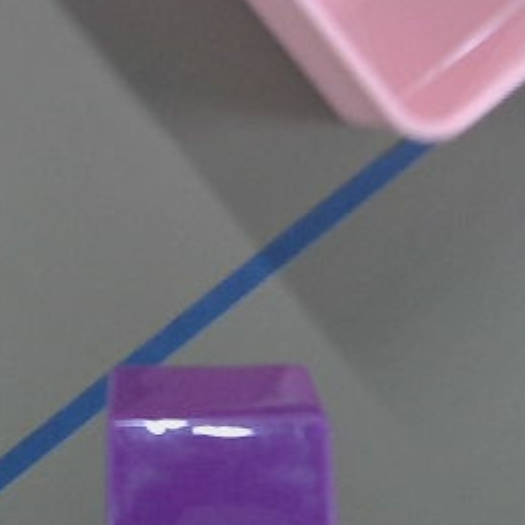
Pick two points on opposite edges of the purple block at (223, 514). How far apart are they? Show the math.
Physical span ~ 2.9 cm
Edge pixels: (109, 514), (332, 514)
Span in pixels = 332 - 109 = 223 px
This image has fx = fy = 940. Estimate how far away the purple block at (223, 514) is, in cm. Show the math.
Depth = focal length * physical span / span in pixels = 940 * 2.9 / 223 = 12.2 cm
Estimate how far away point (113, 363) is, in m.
0.363
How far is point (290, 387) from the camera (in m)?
0.130
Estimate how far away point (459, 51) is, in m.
0.358
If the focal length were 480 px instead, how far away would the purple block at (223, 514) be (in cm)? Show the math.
Depth = focal length * physical span / span in pixels = 480 * 2.9 / 223 = 6.2 cm
